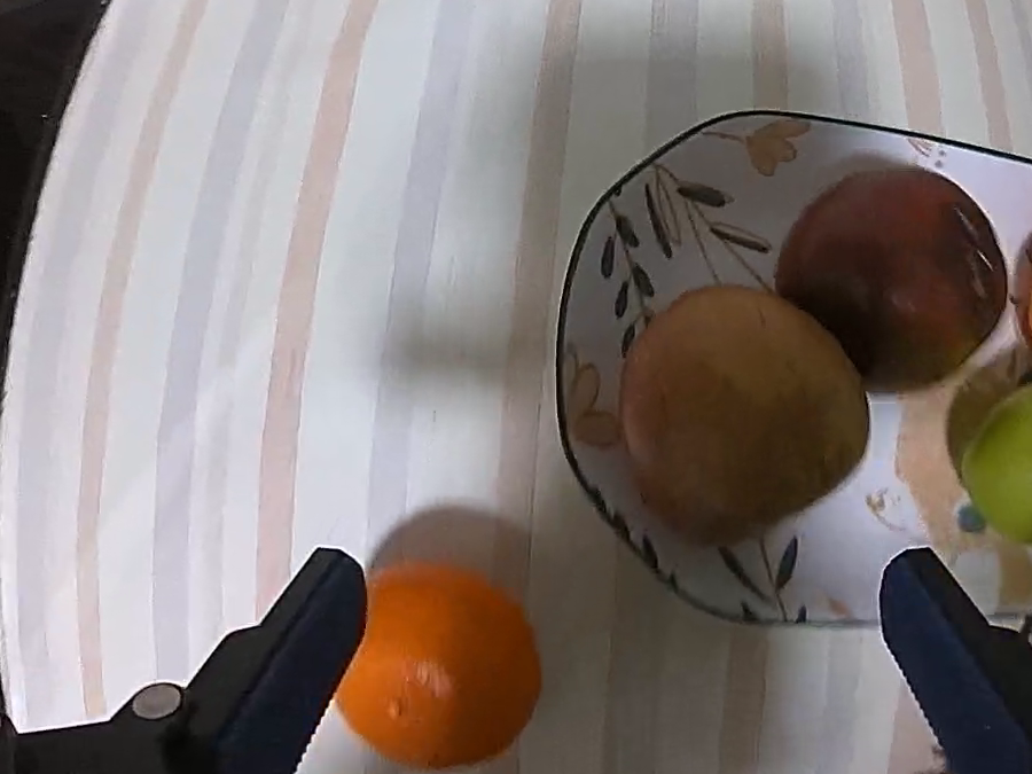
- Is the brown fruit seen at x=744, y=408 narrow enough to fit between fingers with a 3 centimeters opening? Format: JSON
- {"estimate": false}
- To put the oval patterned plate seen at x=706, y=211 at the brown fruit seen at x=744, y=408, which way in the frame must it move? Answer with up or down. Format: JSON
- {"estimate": "down"}
